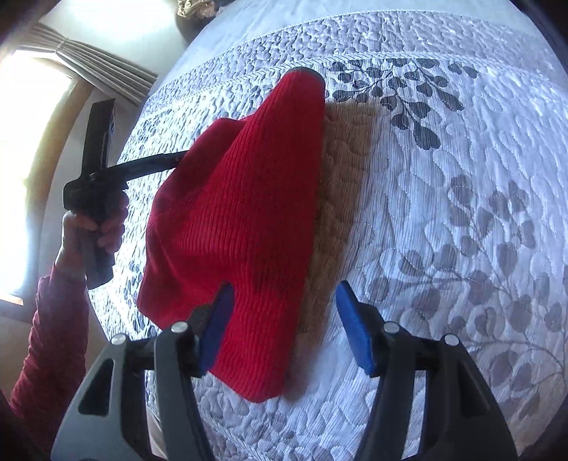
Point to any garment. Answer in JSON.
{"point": [241, 212]}
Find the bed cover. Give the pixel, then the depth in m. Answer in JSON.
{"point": [443, 212], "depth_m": 0.130}
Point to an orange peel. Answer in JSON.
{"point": null}
